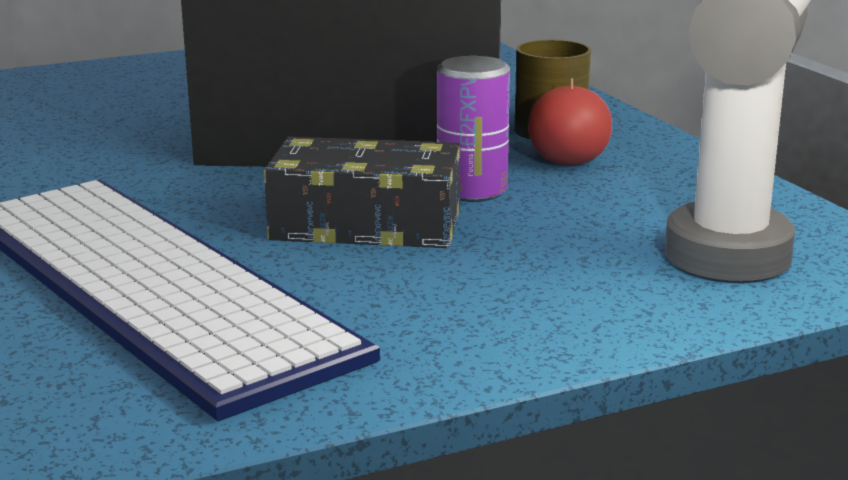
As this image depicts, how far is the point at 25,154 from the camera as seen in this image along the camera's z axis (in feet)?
4.319

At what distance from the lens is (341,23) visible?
3.997 feet

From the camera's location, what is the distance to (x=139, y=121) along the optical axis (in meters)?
1.417

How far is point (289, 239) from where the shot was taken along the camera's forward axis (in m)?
1.102

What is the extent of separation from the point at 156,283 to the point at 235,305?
7.6 centimetres

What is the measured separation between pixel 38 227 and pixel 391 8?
0.378 metres

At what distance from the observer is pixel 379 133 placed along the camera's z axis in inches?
49.52

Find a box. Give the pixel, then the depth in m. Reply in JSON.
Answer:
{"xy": [363, 192], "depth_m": 1.077}

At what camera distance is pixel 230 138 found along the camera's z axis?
127.0cm

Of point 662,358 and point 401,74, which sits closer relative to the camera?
point 662,358

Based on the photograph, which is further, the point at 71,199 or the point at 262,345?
the point at 71,199

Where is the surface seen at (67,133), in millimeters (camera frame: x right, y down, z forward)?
(-379, -113, 1379)

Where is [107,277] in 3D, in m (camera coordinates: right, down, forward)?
(-0.243, 0.029, 0.997)

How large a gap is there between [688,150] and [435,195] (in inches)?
14.33

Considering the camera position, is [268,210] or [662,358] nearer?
[662,358]

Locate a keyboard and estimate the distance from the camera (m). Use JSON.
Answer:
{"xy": [177, 299], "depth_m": 0.958}

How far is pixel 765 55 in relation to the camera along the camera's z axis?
951 millimetres

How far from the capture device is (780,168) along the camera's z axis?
3.202m

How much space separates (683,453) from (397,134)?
1.467 meters
